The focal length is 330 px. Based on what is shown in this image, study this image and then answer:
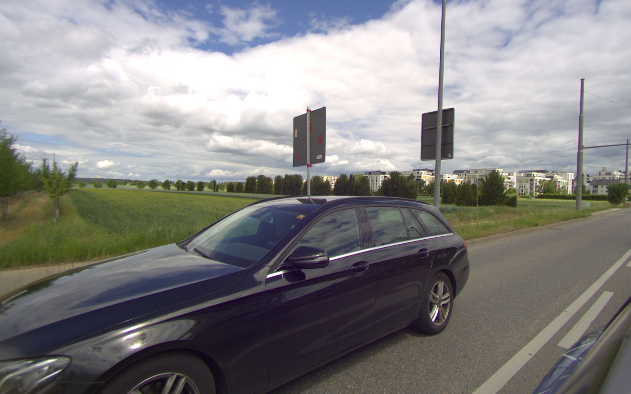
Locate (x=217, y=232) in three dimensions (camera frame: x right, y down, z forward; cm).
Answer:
(-101, 41, 354)

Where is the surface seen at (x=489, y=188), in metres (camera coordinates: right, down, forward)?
(23.55, -0.63, 43.16)

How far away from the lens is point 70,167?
70.9 feet

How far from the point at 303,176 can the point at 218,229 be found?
75.2m

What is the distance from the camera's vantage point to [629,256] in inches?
313

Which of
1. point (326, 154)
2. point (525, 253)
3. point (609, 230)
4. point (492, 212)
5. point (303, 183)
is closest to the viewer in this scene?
point (326, 154)

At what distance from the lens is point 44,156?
21.1 metres

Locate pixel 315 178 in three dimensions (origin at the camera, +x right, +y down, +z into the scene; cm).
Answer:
(97, -316, 7259)

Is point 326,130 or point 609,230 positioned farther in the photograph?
point 609,230

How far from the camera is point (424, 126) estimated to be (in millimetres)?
11413

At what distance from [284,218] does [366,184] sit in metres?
59.3

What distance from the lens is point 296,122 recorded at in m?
6.63

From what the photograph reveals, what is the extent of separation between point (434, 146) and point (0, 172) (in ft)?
63.3

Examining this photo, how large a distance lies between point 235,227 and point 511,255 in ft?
23.8

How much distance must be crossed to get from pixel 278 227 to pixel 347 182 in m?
61.7

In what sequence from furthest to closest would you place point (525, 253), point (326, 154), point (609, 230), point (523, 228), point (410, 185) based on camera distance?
point (410, 185) → point (609, 230) → point (523, 228) → point (525, 253) → point (326, 154)

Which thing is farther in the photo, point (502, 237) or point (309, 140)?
point (502, 237)

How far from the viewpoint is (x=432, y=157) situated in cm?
1115

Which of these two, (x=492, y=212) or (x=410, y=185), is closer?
(x=492, y=212)

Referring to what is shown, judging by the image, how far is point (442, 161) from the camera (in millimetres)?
10716

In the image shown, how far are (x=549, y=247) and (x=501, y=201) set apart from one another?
37485mm

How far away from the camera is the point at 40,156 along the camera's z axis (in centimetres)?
2097

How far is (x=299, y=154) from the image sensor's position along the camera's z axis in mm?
6580
